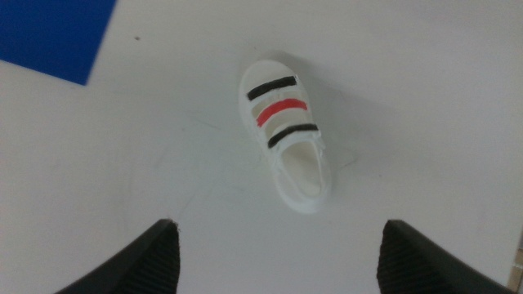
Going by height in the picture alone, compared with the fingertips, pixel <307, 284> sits lower.
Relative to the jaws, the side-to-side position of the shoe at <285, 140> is 1.0 centimetres to the right.
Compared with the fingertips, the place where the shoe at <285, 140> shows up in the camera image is higher.
